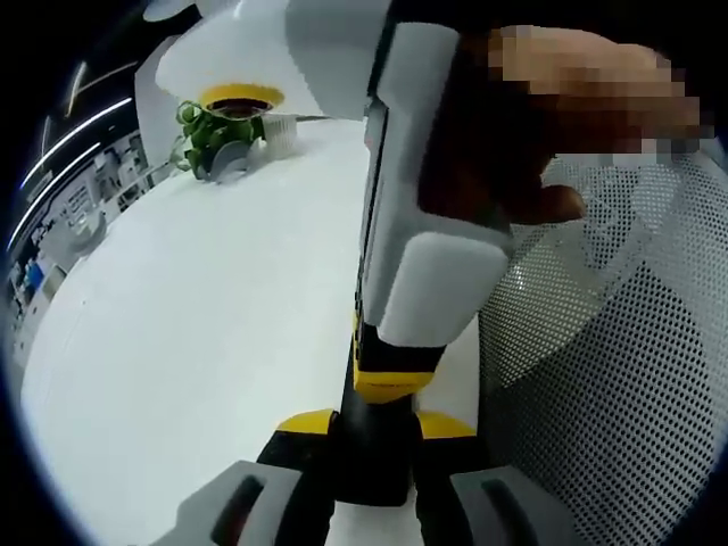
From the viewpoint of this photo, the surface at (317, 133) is 723 millimeters away.
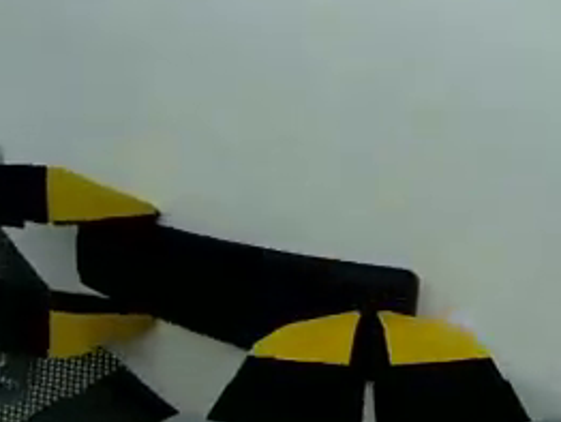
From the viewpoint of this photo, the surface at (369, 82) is 138 millimeters away.
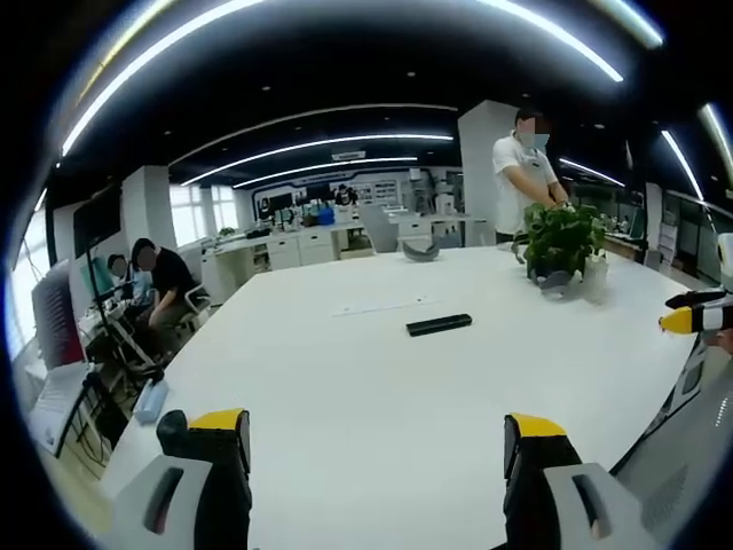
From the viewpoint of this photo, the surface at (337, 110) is 2865 millimeters away.
